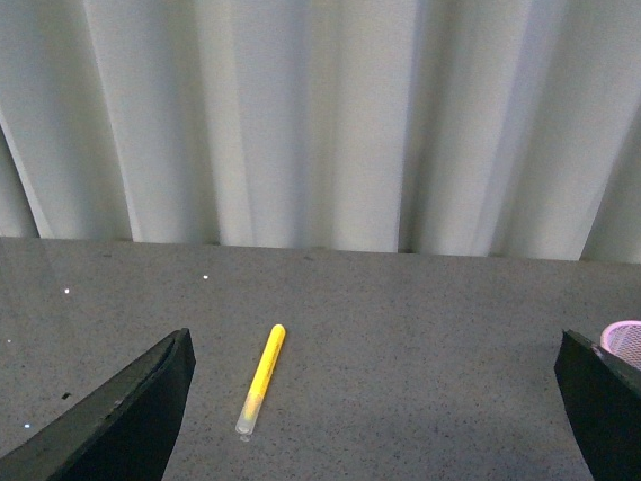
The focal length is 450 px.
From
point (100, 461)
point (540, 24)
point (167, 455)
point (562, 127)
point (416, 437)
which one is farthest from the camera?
point (562, 127)

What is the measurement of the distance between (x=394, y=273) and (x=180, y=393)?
1.782ft

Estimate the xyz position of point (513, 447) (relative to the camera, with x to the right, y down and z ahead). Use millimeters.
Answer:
(167, 180, 378)

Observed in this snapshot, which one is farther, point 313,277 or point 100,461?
point 313,277

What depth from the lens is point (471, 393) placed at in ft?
1.42

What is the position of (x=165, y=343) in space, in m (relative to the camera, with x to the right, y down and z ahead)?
(-0.032, 0.021, 0.091)

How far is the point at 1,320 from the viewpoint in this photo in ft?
1.68

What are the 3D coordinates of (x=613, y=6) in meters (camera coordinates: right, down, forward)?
(0.327, -0.261, 0.499)

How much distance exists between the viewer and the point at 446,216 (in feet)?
2.11

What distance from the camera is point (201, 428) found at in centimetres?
38.9

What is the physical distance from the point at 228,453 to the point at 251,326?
0.17 meters

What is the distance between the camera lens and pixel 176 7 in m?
0.53

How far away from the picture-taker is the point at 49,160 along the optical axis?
2.019ft

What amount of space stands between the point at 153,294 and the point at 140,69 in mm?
274

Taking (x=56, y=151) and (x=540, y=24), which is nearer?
(x=540, y=24)

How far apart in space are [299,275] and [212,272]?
0.12 meters

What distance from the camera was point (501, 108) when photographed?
546mm

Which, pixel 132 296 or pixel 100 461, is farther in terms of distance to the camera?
pixel 132 296

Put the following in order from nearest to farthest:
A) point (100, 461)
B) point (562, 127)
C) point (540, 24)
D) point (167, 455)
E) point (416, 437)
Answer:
point (100, 461) → point (167, 455) → point (416, 437) → point (540, 24) → point (562, 127)

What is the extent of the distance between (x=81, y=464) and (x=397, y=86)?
0.54 m

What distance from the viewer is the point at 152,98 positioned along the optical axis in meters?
0.57

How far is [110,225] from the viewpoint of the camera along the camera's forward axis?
0.70 metres

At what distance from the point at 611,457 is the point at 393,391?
366 millimetres
